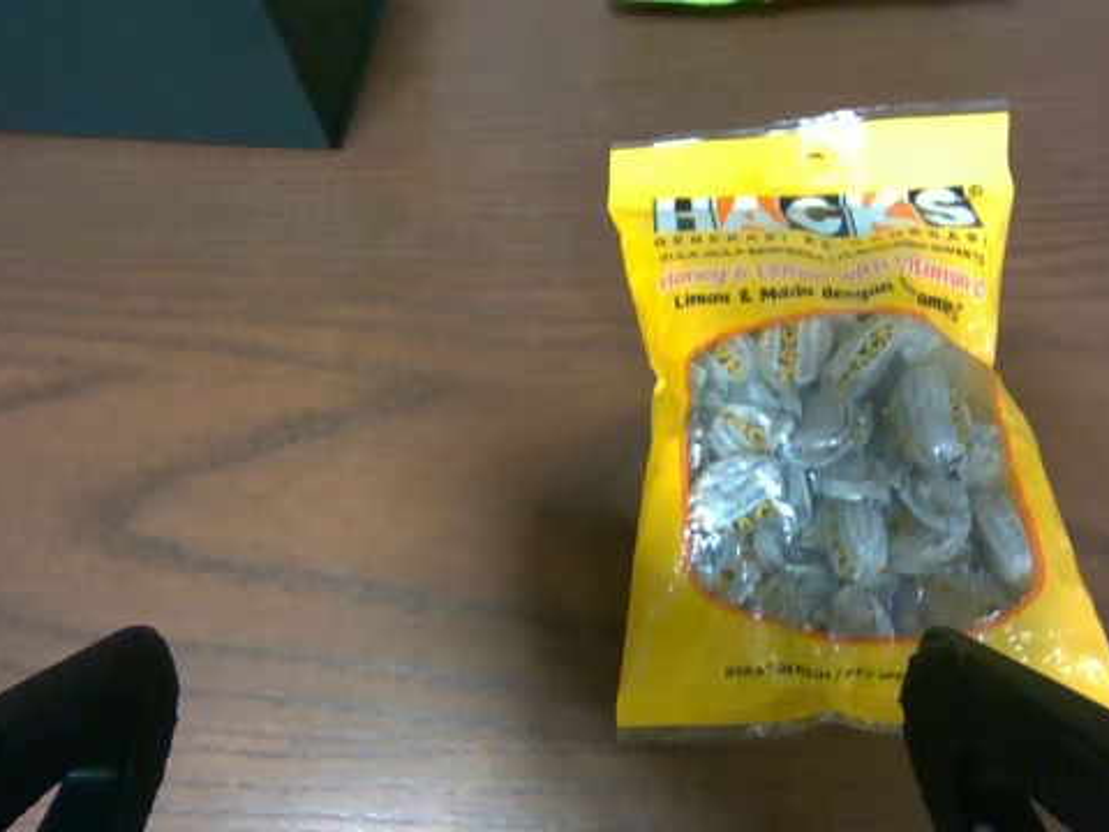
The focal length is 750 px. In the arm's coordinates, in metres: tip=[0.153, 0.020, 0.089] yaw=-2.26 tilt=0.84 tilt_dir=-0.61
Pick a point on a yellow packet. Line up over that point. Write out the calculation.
Yellow packet: pixel (853, 521)
Spot straight below the gripper: (572, 712)
Offset right in the image: about 0.069 m
Offset up in the image: about 0.041 m
Image right, in the arm's axes = (cos(yaw), sin(yaw)) = (cos(-2.26), sin(-2.26)) = (-0.636, -0.772)
Image up, in the arm's axes = (-sin(yaw), cos(yaw)) = (0.772, -0.636)
Move = offset right * image right + offset up * image up = 0.069 * (-0.636, -0.772) + 0.041 * (0.772, -0.636) = (-0.012, -0.079) m
New position = tip + move = (0.153, 0.020) + (-0.012, -0.079) = (0.141, -0.059) m
Distance to move = sqrt((-0.012)^2 + (-0.079)^2) = 0.080 m
Lined up already (within 0.02 m)? 0.080 >= 0.02, so no
